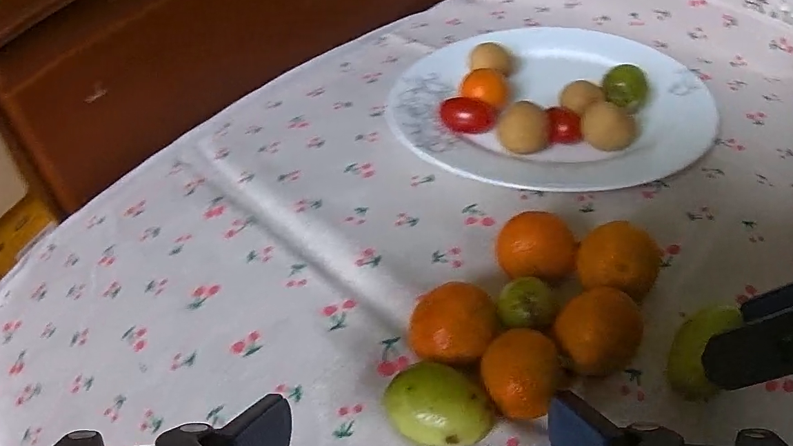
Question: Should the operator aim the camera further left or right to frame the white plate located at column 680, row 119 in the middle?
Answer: right

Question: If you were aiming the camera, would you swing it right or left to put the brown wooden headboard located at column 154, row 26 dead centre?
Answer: left

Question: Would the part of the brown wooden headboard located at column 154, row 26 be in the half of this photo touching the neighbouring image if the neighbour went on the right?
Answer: no

